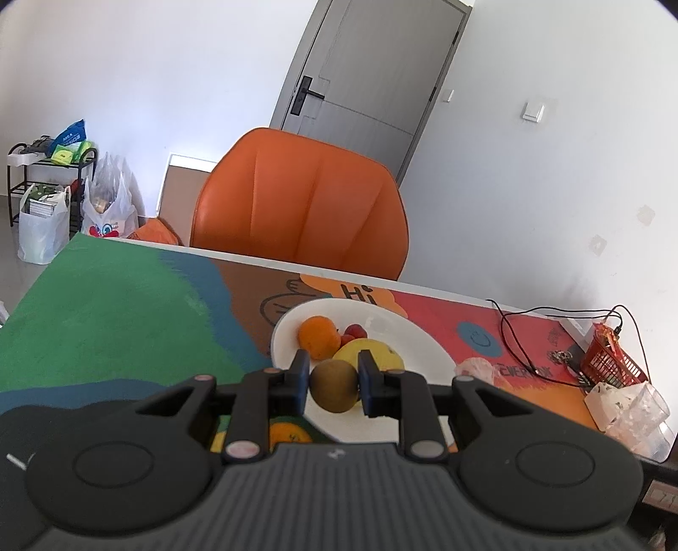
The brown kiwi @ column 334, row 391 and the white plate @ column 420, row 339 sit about 0.248 metres from each other.
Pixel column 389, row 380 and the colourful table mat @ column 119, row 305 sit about 0.295 metres from each other.
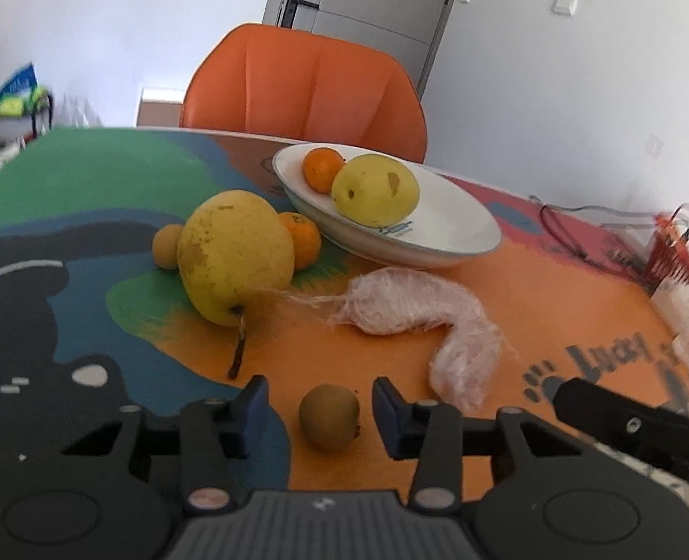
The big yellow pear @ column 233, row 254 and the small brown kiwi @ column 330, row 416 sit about 0.080 metres from each other.
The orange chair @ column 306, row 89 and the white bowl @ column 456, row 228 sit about 0.519 metres from each other.
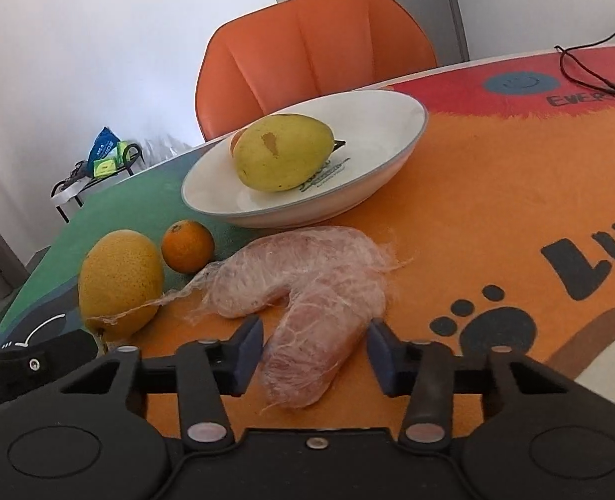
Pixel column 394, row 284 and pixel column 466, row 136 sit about 0.173 metres from each other.
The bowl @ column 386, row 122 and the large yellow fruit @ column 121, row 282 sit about 0.239 metres from each other.
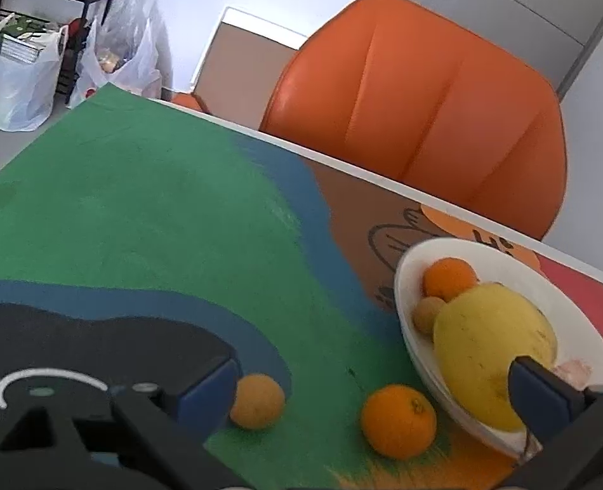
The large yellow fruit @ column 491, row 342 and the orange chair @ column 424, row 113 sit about 0.559 metres from each other.
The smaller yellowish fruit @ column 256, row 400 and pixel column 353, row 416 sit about 0.065 metres from each other.
